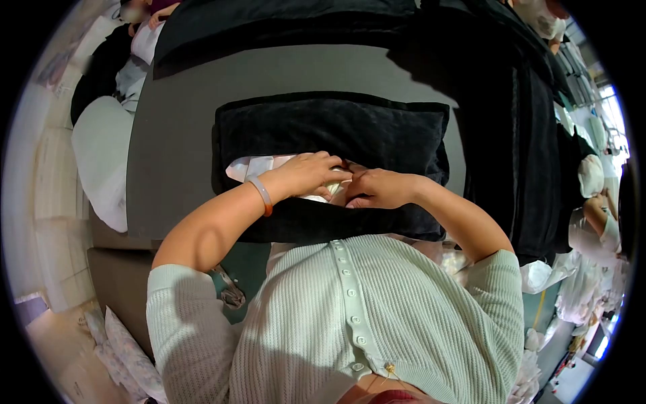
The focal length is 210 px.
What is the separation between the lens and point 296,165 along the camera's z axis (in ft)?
1.139

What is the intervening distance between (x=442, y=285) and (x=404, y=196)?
0.134m

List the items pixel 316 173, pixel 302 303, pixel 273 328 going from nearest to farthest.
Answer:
1. pixel 273 328
2. pixel 302 303
3. pixel 316 173

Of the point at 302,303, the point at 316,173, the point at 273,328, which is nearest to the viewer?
the point at 273,328

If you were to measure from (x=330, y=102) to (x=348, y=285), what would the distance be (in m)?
0.334

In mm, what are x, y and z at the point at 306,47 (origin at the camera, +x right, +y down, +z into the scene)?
(-42, -499, 487)

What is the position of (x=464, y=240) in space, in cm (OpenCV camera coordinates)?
(22.2, 4.5, 26.1)

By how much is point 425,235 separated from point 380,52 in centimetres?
54.6

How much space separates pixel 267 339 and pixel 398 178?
26.6cm

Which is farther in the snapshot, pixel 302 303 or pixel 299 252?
pixel 299 252

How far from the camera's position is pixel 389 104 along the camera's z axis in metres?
0.405

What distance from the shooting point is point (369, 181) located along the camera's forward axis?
295 mm

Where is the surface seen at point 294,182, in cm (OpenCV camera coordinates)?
(-4.0, -4.5, 31.9)

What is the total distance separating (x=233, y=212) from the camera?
0.829 ft

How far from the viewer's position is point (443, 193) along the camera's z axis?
10.21 inches

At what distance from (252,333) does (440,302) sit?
0.216 metres

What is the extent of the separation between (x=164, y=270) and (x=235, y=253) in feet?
4.256

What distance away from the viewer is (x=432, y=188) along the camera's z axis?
10.41 inches

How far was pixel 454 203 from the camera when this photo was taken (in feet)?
0.830

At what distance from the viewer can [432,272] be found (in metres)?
0.243

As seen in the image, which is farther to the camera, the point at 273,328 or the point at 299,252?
the point at 299,252

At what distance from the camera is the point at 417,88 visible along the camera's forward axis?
1.583 feet
